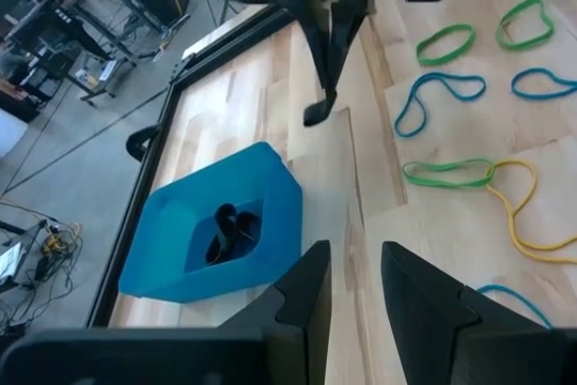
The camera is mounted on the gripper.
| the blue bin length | 20.2 centimetres |
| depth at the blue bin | 38.4 centimetres |
